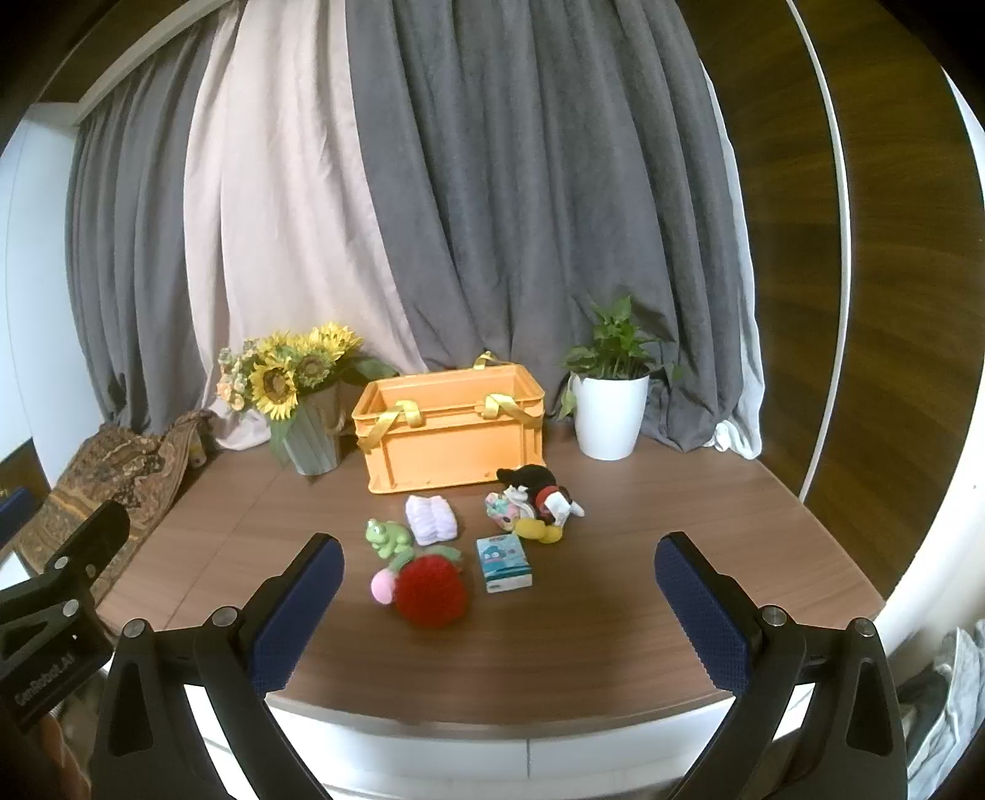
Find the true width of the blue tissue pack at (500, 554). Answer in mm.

51 mm

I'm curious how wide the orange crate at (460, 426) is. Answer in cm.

27.6 cm

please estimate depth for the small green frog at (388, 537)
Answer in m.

0.456 m

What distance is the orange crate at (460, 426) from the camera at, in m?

0.558 m

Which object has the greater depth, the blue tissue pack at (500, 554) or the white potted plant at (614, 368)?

The white potted plant

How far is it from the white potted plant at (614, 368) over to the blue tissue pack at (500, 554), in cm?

37.2 cm

